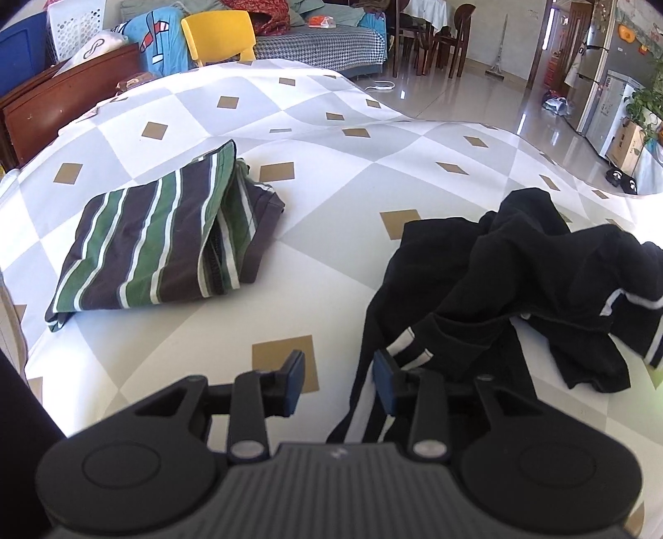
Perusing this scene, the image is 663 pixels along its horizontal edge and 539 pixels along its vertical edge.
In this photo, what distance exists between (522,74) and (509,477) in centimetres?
509.9

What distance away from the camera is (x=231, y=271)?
0.705ft

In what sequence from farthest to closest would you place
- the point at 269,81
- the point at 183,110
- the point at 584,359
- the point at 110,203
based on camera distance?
the point at 269,81 → the point at 183,110 → the point at 110,203 → the point at 584,359

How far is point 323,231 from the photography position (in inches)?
11.47

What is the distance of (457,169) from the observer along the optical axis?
418 mm

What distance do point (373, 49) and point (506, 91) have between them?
199.2cm

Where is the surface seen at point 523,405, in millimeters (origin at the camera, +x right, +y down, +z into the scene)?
(54, 35, 74)

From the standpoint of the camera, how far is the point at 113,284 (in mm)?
203

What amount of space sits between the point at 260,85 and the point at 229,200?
0.54 m

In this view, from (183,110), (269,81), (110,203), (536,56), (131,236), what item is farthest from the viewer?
(536,56)

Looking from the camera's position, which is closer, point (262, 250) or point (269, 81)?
point (262, 250)

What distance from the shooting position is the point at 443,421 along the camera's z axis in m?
0.07

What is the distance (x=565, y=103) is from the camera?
2.15m

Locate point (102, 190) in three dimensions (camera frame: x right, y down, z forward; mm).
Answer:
(-374, -151, 368)

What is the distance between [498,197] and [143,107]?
655mm

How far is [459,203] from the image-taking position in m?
0.34

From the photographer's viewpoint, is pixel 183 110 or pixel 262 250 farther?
pixel 183 110

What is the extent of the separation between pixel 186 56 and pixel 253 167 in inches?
24.04

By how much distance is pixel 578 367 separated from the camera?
0.19 meters

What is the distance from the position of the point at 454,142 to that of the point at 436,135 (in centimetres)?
3.8

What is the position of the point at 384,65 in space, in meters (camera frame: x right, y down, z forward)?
(0.345, -1.647, 1.865)

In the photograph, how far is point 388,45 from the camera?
1.70m

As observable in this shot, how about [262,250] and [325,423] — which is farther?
[262,250]
